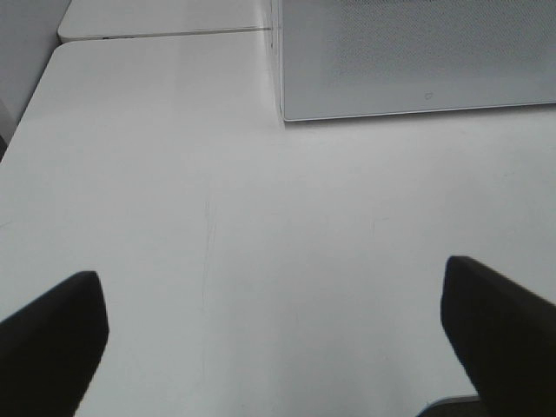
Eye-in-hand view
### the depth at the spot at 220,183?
49.1 cm

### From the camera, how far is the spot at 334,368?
35.4 cm

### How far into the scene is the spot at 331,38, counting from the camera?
44.8 cm

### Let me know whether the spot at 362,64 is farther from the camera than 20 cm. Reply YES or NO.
YES

